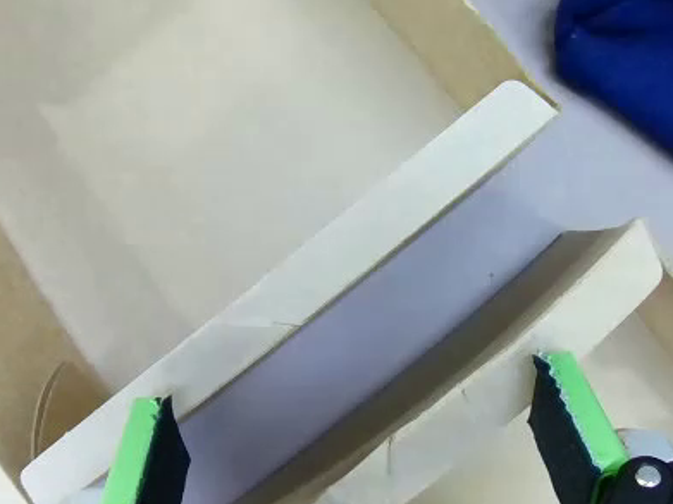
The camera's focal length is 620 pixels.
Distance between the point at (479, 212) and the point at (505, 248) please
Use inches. 0.7in
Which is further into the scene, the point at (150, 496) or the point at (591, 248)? The point at (591, 248)
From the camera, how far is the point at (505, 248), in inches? 9.2in
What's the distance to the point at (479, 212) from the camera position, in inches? 9.3in
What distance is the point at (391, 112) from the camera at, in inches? 9.4in
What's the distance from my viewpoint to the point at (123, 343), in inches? 9.7in
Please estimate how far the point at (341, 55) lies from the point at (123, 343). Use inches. 5.8in
